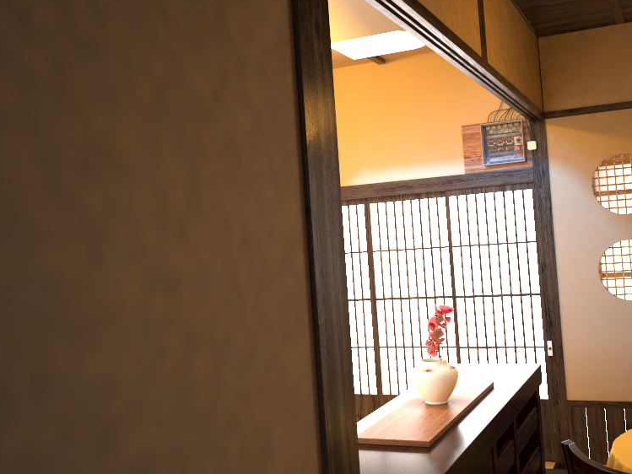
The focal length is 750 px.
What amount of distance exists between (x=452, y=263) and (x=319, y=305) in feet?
13.3

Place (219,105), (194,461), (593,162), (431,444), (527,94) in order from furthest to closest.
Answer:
(593,162)
(527,94)
(431,444)
(219,105)
(194,461)

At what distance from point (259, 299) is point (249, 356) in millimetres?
117

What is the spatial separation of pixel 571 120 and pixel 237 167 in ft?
14.1

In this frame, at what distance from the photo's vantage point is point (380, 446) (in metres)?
2.50

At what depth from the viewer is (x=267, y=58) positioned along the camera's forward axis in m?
1.60

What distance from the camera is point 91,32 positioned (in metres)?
1.11

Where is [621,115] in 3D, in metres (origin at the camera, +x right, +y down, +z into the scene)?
(2.10, -0.83, 5.09)

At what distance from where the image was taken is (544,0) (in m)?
4.49

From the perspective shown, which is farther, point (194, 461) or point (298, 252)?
point (298, 252)

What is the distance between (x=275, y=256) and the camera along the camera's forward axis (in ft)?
5.18

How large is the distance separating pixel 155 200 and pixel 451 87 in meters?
4.68

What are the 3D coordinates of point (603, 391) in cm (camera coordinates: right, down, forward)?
(200, 107, 518)

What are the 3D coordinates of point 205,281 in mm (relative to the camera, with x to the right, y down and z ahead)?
(-196, 78, 1337)

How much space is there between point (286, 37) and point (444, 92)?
4.11 metres

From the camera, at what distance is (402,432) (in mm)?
2584

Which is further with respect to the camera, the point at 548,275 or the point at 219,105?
the point at 548,275

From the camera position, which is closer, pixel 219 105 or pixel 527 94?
pixel 219 105

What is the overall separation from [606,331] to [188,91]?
453 centimetres

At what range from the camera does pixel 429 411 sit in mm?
2865

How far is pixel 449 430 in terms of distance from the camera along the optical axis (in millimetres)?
2638

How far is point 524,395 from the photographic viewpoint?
3.34m

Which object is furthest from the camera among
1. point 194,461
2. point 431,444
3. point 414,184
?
point 414,184
